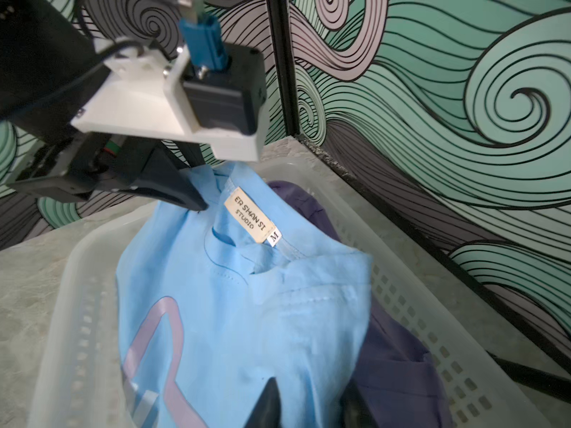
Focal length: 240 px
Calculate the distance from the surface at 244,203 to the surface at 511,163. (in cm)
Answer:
27.1
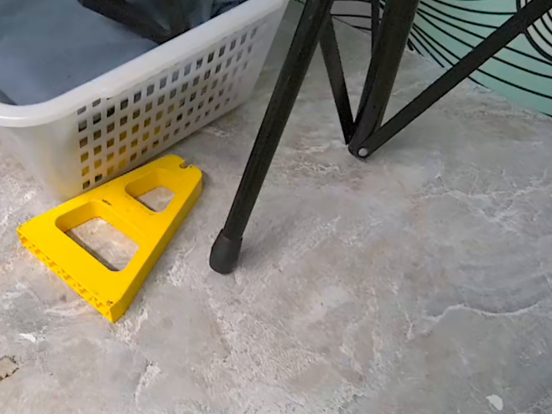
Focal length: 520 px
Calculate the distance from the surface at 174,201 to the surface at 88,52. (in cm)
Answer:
11.4
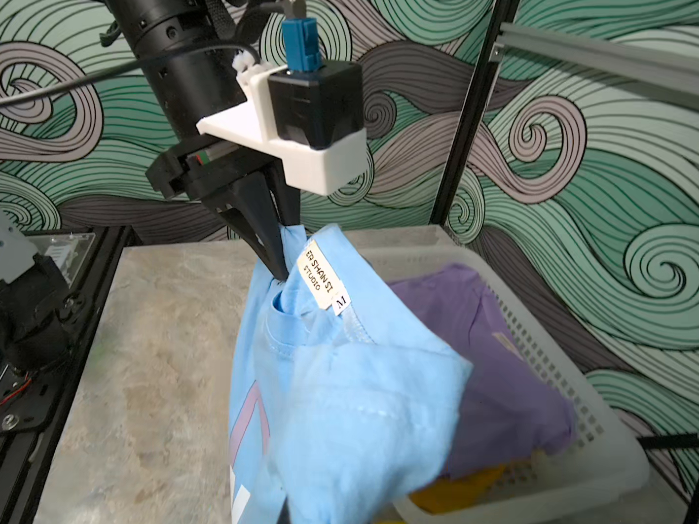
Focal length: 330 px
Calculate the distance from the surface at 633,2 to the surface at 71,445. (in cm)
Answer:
86.3
